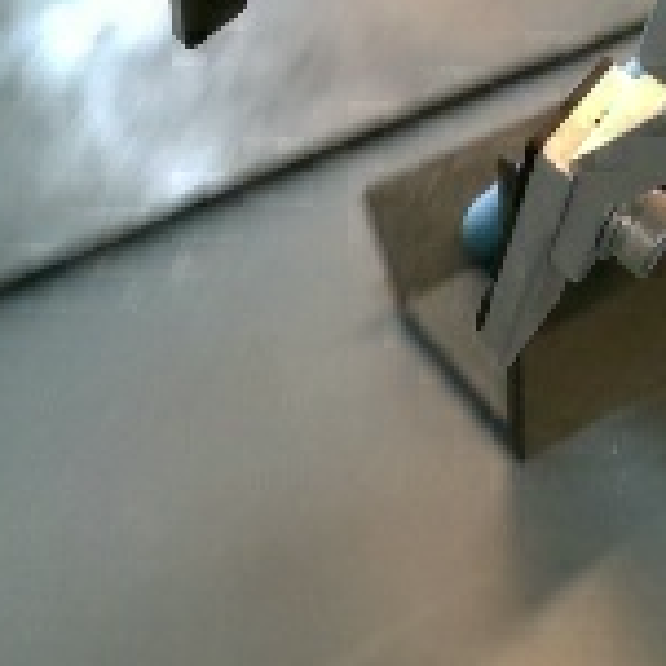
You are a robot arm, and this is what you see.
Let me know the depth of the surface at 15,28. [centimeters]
39.2 centimeters
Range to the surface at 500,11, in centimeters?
44.9 centimeters
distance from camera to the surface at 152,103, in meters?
0.393 meters
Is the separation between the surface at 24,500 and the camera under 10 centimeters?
nope
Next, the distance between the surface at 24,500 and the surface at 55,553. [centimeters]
3.0 centimeters
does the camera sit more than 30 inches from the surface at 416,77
nope
